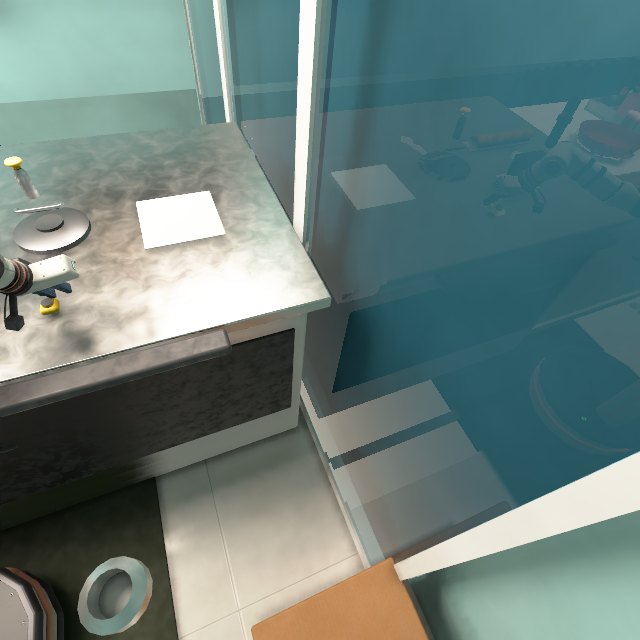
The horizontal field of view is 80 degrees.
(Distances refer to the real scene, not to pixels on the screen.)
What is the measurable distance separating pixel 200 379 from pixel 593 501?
3.168 feet

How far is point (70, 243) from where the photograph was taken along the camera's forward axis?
1008 mm

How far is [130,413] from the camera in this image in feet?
3.67

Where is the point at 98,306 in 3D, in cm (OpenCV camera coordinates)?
(-52.8, -3.2, 90.8)

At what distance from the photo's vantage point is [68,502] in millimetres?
1428

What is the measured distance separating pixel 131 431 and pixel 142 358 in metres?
0.52

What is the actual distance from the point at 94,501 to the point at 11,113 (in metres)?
2.50

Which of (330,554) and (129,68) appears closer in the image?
(330,554)

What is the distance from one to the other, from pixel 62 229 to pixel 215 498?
3.674 ft

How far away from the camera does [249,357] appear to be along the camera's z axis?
113.3cm

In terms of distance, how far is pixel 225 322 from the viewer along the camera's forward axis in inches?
35.82

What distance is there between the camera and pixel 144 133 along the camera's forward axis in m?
1.41

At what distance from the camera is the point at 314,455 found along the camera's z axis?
1.67m

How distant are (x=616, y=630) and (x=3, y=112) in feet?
11.70

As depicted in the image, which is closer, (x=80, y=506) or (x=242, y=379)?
(x=242, y=379)

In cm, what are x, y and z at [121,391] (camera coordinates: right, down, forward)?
(-53.2, 19.2, 102.1)

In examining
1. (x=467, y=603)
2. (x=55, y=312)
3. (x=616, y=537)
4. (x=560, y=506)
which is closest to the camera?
(x=560, y=506)

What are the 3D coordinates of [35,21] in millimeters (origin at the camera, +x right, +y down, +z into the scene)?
(-1030, -1081, 1380)

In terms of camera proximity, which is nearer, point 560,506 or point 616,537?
point 560,506

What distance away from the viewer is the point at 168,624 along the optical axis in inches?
50.02

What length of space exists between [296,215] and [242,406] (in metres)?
0.69

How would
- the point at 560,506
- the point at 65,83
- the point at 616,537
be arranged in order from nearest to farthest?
the point at 560,506 → the point at 616,537 → the point at 65,83

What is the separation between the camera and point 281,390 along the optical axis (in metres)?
1.38
